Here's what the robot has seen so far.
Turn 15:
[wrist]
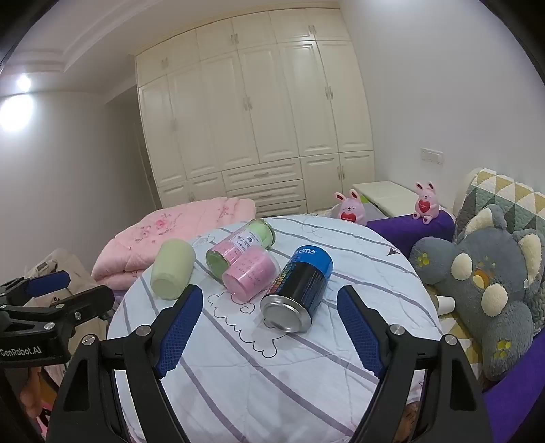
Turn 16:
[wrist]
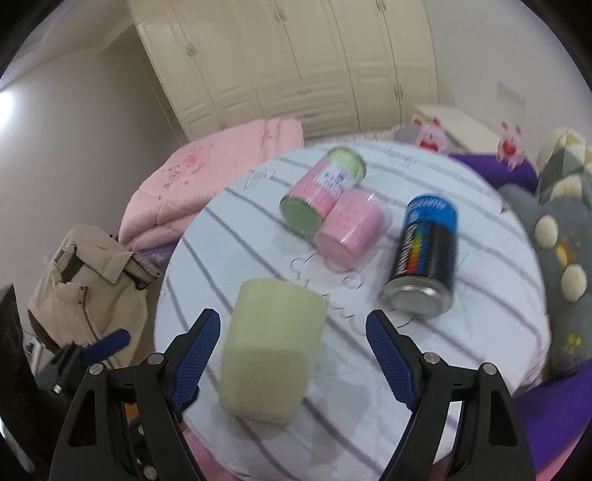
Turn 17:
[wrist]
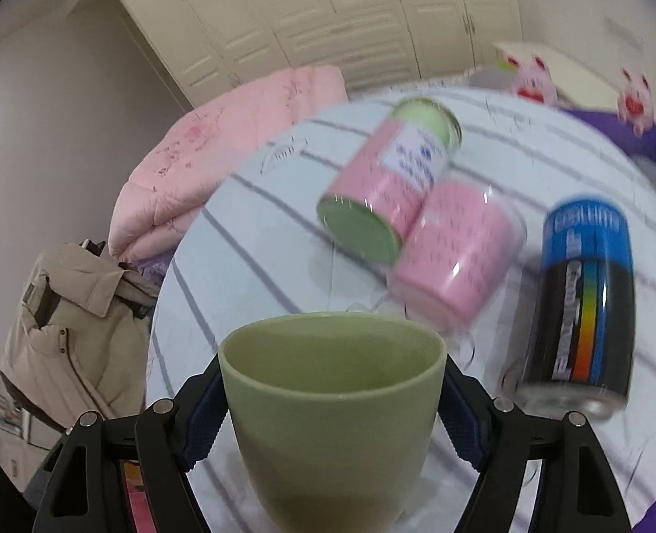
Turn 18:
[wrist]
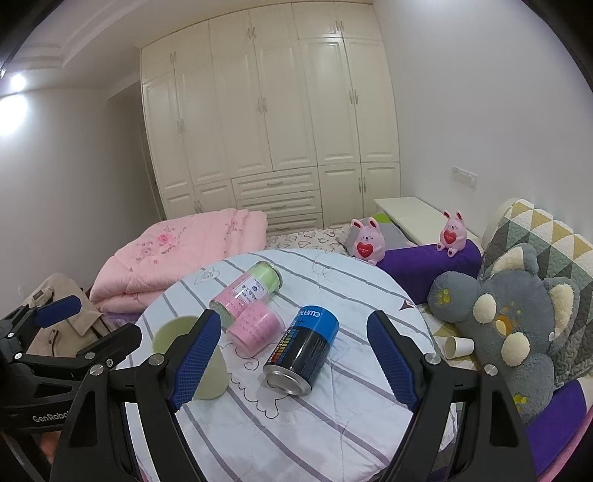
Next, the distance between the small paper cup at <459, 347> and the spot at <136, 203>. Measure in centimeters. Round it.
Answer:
376 cm
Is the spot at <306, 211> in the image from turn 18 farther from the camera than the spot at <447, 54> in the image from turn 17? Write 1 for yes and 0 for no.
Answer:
1
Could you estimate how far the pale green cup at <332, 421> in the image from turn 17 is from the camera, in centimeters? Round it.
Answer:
6 cm
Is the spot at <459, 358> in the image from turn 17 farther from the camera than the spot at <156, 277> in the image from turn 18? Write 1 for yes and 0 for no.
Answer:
0
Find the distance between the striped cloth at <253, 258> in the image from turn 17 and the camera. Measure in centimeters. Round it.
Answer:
26 cm
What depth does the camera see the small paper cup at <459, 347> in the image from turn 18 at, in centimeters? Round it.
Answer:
52 cm
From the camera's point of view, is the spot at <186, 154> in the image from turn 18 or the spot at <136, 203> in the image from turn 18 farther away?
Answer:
the spot at <136, 203> in the image from turn 18
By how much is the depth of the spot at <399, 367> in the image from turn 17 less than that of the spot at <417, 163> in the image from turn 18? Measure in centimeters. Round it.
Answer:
143 cm
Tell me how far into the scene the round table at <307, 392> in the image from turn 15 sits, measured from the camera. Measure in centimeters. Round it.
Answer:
16 cm
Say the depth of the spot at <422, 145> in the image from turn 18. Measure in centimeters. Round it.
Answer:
139 cm
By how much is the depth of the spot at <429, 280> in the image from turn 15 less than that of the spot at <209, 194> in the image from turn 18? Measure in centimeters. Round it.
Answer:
147 cm
